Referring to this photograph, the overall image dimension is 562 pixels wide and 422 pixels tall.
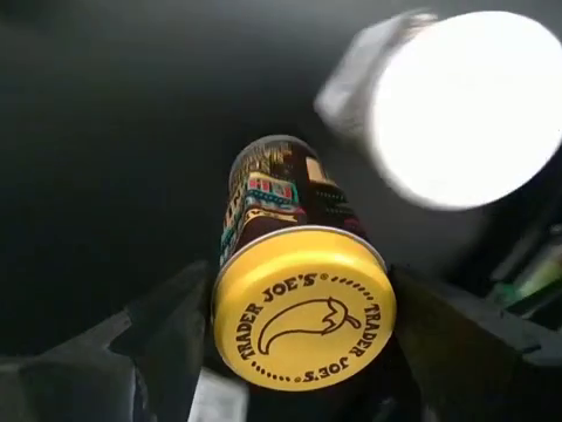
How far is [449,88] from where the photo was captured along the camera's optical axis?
0.291 ft

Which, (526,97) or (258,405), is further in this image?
(258,405)

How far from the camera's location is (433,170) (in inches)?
3.71

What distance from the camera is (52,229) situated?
223 mm

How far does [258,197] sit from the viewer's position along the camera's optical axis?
4.66 inches

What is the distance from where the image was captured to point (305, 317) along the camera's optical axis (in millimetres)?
94

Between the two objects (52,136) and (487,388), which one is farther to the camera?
(52,136)

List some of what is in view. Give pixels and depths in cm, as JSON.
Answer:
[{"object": "yellow-capped jar", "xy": [301, 310], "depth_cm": 9.2}]

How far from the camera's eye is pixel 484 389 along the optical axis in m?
0.069

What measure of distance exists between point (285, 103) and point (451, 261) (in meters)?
0.133

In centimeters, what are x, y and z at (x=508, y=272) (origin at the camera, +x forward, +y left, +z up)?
(20.7, -12.1, -3.3)

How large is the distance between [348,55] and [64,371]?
0.179 meters

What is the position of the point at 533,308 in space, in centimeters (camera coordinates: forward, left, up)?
(20.5, -13.3, -5.2)

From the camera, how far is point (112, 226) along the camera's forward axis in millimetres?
222

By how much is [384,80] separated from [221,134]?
0.411 ft

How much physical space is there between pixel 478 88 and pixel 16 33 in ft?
0.689

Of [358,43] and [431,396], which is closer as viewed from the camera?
[431,396]

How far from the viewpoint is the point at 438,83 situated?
0.290 ft
